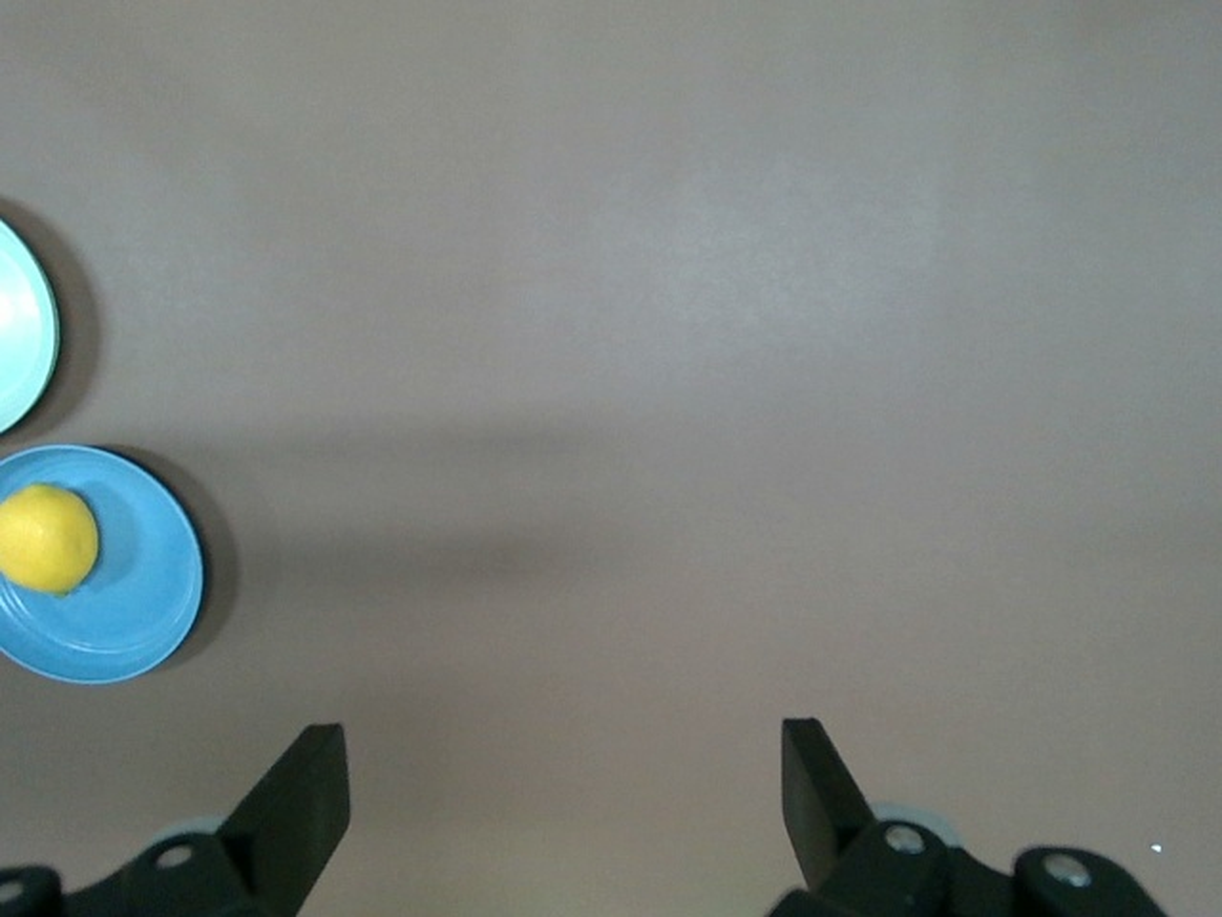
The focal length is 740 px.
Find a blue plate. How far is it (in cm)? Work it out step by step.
Location: (144, 597)
Opposite edges: (102, 449), (102, 681)
Size in pixels = 681 - 449 = 232 px
Real size ≈ 19.3 cm
Distance = focal length × real size / size in pixels = 740 × 19.3 / 232 = 61.6 cm
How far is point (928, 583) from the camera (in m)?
0.60
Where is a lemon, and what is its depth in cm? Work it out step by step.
Location: (44, 539)
Opposite edges: (50, 486), (50, 593)
Size in pixels = 593 - 486 = 107 px
Real size ≈ 8.2 cm
Distance = focal length × real size / size in pixels = 740 × 8.2 / 107 = 56.7 cm
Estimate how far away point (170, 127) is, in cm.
54.7
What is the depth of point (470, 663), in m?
0.62
